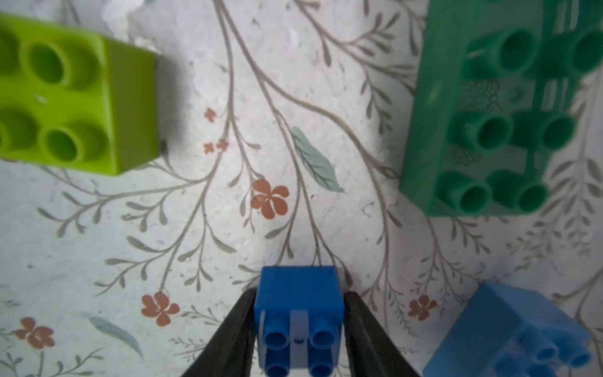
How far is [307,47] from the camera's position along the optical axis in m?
0.07

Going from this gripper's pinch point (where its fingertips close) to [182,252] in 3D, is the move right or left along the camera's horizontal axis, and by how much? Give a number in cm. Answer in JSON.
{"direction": "left", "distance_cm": 4.9}

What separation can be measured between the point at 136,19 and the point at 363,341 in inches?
4.74

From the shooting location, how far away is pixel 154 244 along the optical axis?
0.284ft

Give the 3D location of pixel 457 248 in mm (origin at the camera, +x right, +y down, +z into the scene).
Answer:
(68, 26, 91)

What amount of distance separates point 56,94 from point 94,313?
0.10 meters

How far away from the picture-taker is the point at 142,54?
0.192 ft

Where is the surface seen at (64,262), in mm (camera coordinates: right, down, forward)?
(-99, 31, 89)

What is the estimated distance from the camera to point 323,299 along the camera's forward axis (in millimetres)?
79

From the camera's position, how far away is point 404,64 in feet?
0.22

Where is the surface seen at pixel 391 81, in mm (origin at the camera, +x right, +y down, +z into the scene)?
(30, -31, 68)

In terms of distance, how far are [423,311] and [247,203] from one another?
98 millimetres

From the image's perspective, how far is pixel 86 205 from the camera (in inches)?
3.16

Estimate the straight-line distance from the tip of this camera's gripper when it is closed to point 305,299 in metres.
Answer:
0.02

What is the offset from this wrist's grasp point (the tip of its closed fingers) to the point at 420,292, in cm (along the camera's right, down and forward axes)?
(5.6, -0.3, 0.3)

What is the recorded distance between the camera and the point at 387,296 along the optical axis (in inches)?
3.89

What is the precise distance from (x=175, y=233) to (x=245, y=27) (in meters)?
0.07

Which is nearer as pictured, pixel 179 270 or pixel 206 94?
pixel 206 94

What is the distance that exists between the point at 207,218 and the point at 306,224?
3.9cm

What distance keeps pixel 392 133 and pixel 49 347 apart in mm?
185

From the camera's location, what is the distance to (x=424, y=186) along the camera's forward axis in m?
0.06

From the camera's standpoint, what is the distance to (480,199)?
57 millimetres

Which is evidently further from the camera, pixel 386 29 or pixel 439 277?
pixel 439 277

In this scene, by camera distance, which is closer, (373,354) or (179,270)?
(373,354)

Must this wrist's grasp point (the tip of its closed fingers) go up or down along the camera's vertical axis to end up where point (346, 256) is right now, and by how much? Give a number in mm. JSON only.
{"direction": "up", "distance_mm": 22}
